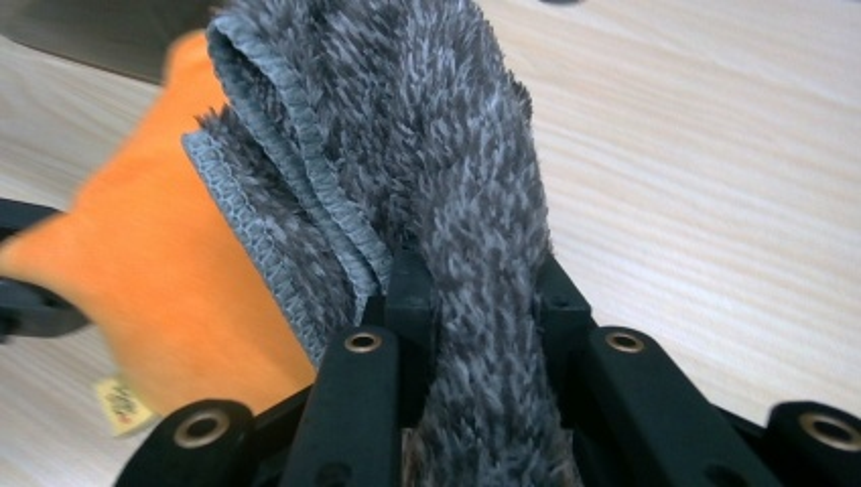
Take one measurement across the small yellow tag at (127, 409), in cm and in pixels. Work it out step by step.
True size ~ 1.8 cm
Endpoints: (113, 376), (136, 430)
Size in pixels = sqrt((136 - 113)**2 + (430 - 376)**2) = 59 px
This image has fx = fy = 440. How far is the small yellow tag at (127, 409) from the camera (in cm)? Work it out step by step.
Depth = focal length * true size / size in pixels = 440 * 1.8 / 59 = 13.4 cm
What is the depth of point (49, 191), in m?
0.24
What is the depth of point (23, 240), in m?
0.12
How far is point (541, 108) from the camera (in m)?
0.27
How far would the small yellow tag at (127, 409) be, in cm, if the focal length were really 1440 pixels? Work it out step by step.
Depth = focal length * true size / size in pixels = 1440 * 1.8 / 59 = 43.9 cm
